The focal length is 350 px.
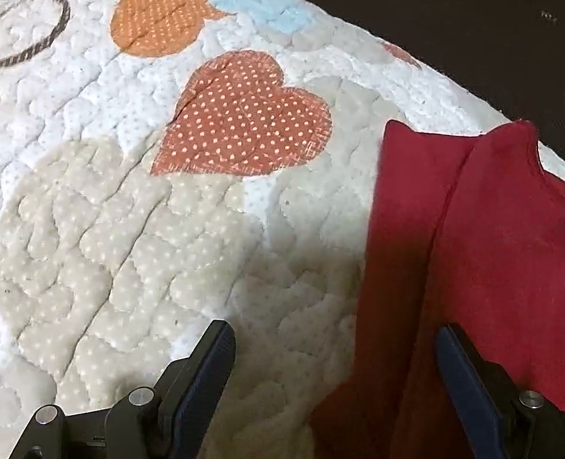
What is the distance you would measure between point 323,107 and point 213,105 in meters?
0.060

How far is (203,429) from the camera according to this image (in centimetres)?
8.1

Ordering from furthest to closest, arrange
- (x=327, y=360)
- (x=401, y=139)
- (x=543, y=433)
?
1. (x=401, y=139)
2. (x=327, y=360)
3. (x=543, y=433)

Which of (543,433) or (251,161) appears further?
(251,161)

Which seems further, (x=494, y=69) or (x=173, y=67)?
(x=494, y=69)

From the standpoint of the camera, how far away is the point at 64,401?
0.098 meters

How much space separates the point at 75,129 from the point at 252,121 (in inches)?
3.57

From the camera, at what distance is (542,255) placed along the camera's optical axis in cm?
15.3

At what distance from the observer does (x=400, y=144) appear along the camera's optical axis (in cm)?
16.9

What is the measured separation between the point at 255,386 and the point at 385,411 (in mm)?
49

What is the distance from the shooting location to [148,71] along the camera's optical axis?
0.173 meters

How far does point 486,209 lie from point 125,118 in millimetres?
184

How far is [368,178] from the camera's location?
0.565 ft

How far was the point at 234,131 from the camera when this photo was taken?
0.168 metres

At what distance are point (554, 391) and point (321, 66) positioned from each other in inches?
8.97

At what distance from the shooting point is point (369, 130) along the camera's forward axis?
7.42 inches

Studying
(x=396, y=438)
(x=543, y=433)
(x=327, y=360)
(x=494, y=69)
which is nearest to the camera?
(x=543, y=433)

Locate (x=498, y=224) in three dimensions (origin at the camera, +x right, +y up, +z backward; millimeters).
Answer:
(107, 4, -152)

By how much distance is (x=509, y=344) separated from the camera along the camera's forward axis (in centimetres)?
12.4

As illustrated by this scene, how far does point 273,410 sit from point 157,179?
0.105 metres

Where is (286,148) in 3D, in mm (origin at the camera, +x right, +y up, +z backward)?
(2, 39, -169)

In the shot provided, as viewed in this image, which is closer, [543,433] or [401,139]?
[543,433]

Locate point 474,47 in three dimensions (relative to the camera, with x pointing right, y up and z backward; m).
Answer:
(0.172, 0.175, -0.263)
